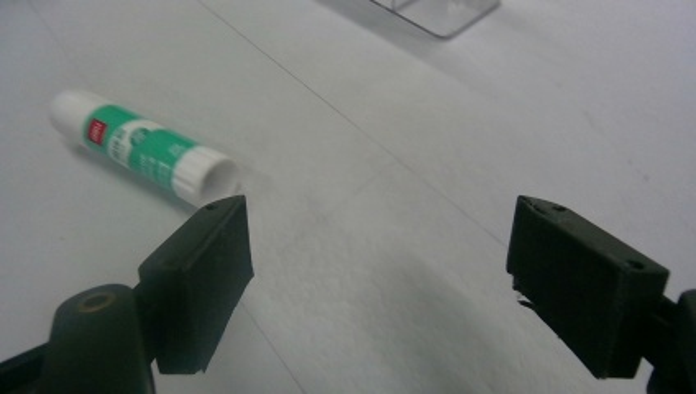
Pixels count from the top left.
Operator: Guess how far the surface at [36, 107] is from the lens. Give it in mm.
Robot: approx. 205mm
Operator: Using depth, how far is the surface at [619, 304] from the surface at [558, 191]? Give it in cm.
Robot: approx. 10.9cm
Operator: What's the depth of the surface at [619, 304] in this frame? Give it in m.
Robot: approx. 0.064m
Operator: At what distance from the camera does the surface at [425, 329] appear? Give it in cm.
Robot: approx. 13.4cm
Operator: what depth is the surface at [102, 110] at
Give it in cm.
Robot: approx. 16.3cm
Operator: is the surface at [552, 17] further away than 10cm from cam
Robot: yes
